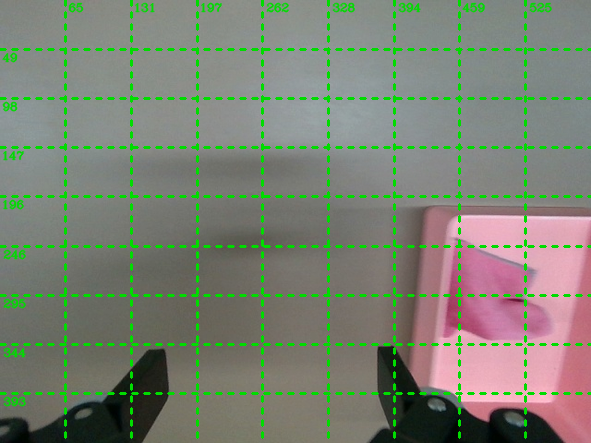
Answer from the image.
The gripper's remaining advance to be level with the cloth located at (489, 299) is 31.6 cm.
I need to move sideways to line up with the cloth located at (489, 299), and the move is 27.9 cm right.
